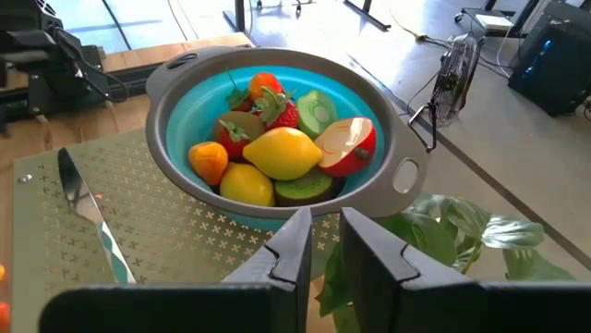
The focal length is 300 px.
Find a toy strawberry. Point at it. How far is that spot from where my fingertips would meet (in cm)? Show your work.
Where the fingertips would meet: at (330, 218), depth ≈ 10.9 cm
Toy strawberry: at (235, 139), depth ≈ 24.6 cm
Forward = object depth - fingertip depth = 24.6 - 10.9 = 13.7 cm
Right of the fingertips ≈ -6.5 cm
Down from the fingertips ≈ -4.1 cm
Total distance = sqrt(forward^2 + right^2 + down^2) = sqrt(13.7^2 + (-6.5)^2 + (-4.1)^2) = 15.7 cm
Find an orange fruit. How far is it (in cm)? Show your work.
Pixel: (208, 154)
Opposite edges: (194, 145), (222, 172)
Apparent size = sqrt((222 - 194)^2 + (172 - 145)^2) = 39 px
Real size ≈ 3.0 cm
Depth = focal length * real size / apparent size = 300 * 3.0 / 39 = 23.1 cm
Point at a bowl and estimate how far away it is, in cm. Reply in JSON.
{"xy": [189, 87], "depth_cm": 26.5}
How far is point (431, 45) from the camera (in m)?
2.828
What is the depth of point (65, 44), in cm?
48.4
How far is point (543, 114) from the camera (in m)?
2.248
